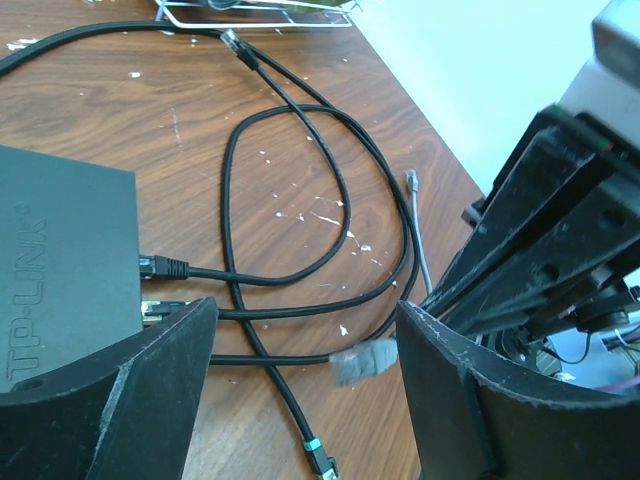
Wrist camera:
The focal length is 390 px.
Which direction, left or right, aligns the end effector with the plug located at (365, 360)? Reply in plain English.

Pretty sure it's right.

